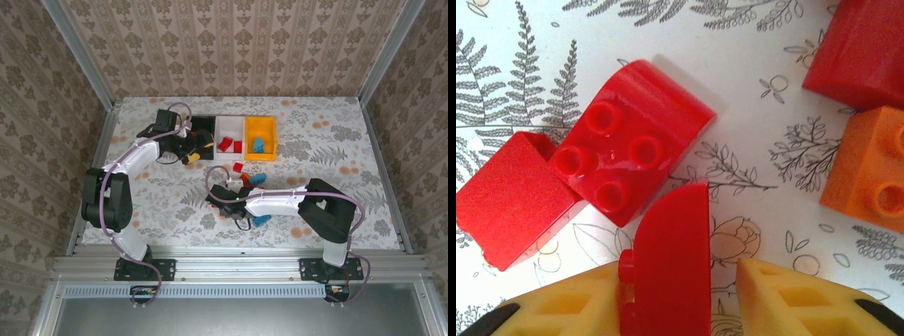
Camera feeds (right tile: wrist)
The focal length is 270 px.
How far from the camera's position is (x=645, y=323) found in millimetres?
67

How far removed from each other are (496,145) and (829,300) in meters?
0.124

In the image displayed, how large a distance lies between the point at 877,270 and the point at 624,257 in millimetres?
85

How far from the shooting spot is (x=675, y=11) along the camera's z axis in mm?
98

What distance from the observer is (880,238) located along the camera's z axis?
0.300ft

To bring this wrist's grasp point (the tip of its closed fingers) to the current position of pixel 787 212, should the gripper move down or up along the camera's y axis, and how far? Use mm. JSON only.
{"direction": "up", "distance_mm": 20}

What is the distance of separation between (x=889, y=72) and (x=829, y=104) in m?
0.021

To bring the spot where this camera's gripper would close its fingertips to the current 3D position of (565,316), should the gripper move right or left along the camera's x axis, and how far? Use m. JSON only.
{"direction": "left", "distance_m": 0.027}

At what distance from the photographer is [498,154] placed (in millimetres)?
92

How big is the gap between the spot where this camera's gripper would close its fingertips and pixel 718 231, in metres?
0.018

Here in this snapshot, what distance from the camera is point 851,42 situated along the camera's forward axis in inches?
3.10

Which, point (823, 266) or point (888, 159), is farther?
point (823, 266)

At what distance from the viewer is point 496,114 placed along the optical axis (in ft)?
0.353

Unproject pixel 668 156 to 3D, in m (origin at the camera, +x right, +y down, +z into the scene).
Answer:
(-0.004, -0.003, 0.080)

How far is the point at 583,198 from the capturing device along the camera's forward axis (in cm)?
9.1

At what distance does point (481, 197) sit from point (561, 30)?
0.222ft

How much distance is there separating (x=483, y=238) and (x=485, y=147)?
1.48 inches

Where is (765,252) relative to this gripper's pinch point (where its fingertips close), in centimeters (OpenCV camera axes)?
(2.8, -0.6, 0.3)

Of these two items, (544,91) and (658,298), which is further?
(544,91)

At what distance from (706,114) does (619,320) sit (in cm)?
6.6

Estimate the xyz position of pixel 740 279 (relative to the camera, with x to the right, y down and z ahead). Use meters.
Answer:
(0.019, 0.036, 0.088)

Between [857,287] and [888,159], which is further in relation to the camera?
[857,287]

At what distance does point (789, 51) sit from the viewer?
94mm

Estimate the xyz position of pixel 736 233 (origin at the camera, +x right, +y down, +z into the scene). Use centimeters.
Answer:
(1.9, 2.3, 9.7)

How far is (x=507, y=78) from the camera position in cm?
10.6
